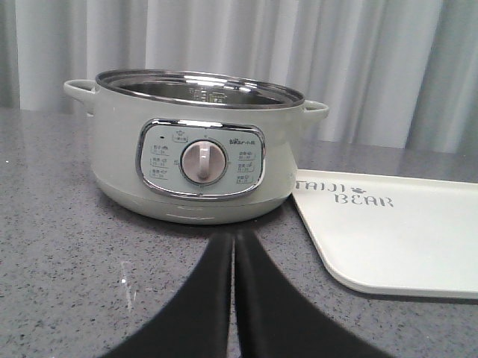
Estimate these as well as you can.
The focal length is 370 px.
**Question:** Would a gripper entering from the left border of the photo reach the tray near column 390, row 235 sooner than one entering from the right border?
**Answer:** no

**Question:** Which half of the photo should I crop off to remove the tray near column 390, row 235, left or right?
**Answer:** right

